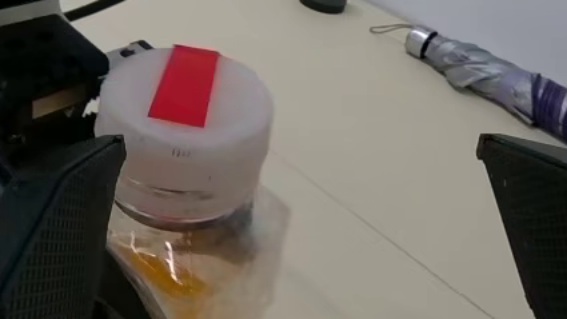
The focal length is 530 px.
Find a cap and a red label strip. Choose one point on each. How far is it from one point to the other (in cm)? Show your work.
Cap: pixel (186, 175), depth ≈ 11.7 cm
Red label strip: pixel (183, 94), depth ≈ 12.4 cm
Difference in the image plane ≈ 1.8 cm
Depth difference = 12.4 − 11.7 = 0.7 cm
Distance = √(difference in the image plane² + depth difference²) = √(1.8² + 0.7²) = 1.9 cm
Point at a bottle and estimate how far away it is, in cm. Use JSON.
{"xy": [195, 231], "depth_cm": 12.8}
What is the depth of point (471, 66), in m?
0.575
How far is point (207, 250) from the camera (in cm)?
12.9
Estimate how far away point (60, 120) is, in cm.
17.2
